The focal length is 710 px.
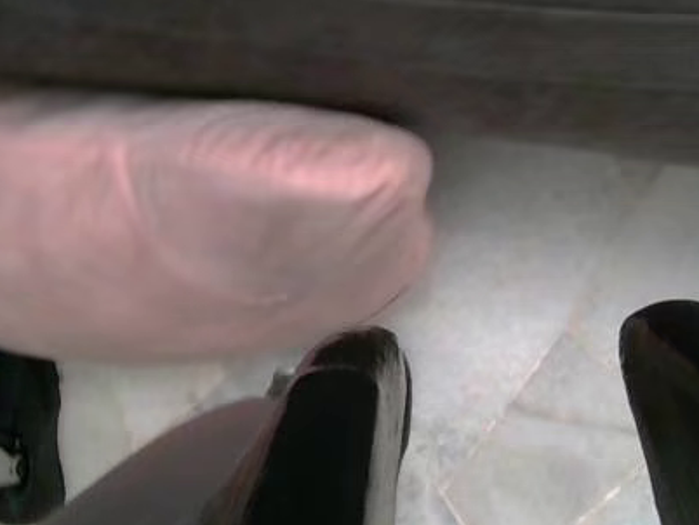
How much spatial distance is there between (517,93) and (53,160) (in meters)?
0.19

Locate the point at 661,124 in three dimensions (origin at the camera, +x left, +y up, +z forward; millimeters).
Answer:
(-112, 50, 246)

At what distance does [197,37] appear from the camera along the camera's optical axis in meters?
0.23

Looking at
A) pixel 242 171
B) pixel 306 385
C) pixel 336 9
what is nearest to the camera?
pixel 306 385

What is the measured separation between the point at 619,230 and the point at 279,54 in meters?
0.43

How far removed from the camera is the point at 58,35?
0.24 meters

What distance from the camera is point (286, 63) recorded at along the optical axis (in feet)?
0.79

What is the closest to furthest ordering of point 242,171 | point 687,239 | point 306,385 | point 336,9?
point 306,385 → point 336,9 → point 242,171 → point 687,239

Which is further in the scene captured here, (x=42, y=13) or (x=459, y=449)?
(x=459, y=449)

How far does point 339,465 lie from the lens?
0.200ft

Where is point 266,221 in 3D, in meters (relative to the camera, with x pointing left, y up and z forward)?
(0.032, 0.016, 0.280)

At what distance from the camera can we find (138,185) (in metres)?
0.29

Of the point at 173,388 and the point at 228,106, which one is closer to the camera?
the point at 228,106

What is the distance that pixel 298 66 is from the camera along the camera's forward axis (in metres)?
0.24

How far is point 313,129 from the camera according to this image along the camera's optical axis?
0.28m

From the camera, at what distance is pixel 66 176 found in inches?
11.73

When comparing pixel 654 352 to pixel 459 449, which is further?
pixel 459 449

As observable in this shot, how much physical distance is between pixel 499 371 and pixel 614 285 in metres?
0.12

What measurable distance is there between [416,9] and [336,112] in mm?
78

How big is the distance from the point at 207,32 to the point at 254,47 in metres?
0.01

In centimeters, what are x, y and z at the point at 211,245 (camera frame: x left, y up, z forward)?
(5.5, 0.6, 28.8)

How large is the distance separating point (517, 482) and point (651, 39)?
480mm

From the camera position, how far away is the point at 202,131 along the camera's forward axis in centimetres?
28.7
